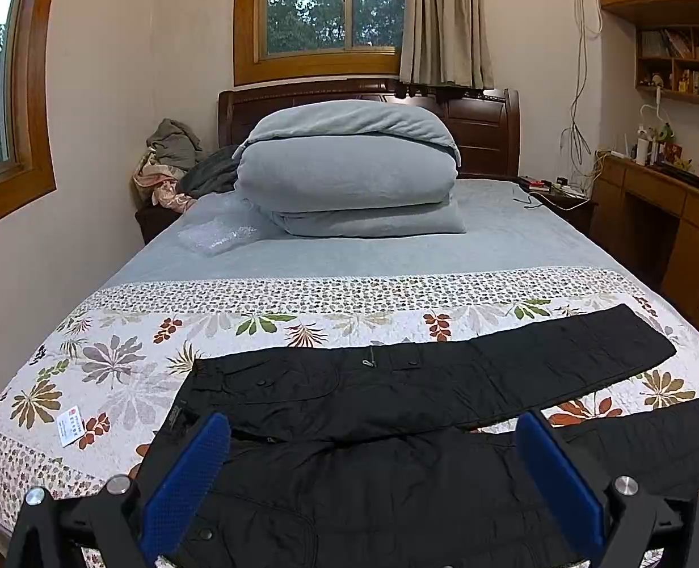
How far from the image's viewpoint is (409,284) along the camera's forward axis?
2.854ft

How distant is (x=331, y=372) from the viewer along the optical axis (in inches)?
20.59

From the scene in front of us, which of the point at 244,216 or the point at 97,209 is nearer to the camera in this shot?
the point at 244,216

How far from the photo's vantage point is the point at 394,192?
1057 millimetres

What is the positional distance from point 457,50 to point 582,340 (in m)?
1.76

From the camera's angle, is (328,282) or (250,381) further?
(328,282)

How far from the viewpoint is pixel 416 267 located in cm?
94.4

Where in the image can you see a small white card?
(69, 426)

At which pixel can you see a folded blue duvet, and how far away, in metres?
(347, 165), 1.030 metres

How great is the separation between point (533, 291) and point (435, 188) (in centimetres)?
46.9

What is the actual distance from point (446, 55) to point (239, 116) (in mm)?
1241

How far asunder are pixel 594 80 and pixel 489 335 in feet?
7.56

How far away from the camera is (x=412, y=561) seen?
0.27m

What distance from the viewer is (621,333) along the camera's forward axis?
57.8cm

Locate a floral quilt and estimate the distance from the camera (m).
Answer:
[115, 357], 0.593 m

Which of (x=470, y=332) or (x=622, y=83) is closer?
(x=470, y=332)

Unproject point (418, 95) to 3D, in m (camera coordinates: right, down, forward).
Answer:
(0.388, -1.138, 1.834)

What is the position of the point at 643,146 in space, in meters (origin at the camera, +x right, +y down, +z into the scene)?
(1.740, -0.902, 1.416)

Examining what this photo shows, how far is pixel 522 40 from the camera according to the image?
160.3cm

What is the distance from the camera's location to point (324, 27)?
1.76 meters
